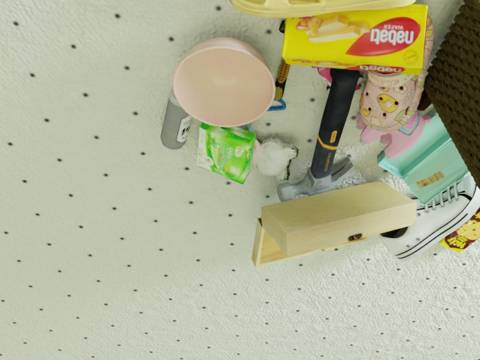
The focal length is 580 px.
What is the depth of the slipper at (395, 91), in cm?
86.8
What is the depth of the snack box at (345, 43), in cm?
82.5
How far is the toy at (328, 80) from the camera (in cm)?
92.8
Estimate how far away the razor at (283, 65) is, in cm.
91.8
